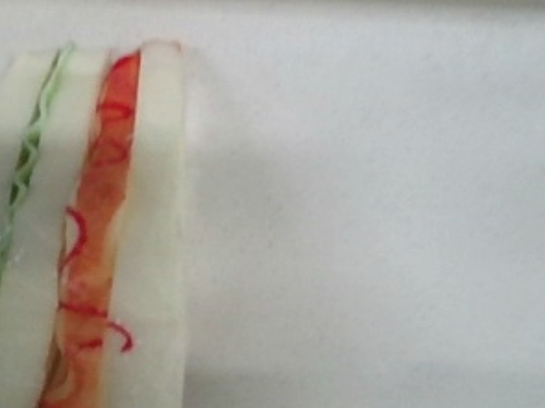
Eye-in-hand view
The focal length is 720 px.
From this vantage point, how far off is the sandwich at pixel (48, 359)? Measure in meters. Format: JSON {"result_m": 0.142}
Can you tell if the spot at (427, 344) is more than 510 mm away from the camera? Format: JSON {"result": false}
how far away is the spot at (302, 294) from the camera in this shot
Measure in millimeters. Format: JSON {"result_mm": 216}
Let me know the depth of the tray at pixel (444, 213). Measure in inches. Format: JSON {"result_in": 8.5}
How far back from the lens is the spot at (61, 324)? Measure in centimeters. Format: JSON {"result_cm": 14.8}
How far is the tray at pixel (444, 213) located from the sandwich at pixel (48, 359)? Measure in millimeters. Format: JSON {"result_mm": 123}
